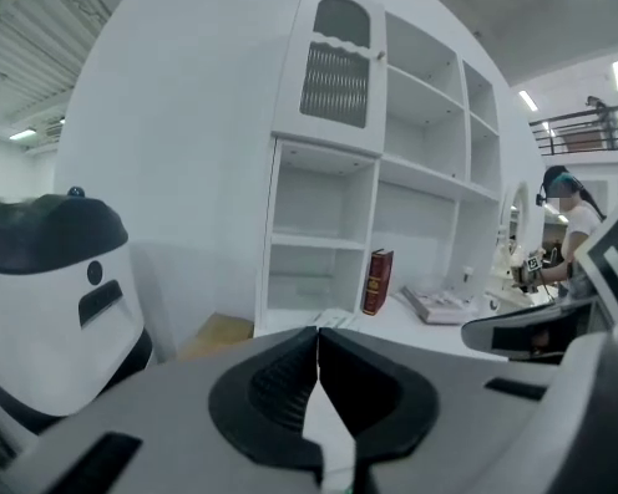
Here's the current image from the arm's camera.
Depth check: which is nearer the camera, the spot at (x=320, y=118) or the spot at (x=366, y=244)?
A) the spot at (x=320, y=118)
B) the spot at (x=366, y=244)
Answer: A)
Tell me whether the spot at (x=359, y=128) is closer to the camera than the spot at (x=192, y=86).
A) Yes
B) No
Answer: A)
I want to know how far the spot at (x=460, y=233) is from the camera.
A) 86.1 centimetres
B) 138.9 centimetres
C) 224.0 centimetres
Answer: A)
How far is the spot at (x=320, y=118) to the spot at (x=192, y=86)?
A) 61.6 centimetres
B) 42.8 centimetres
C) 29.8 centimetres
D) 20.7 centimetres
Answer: A)
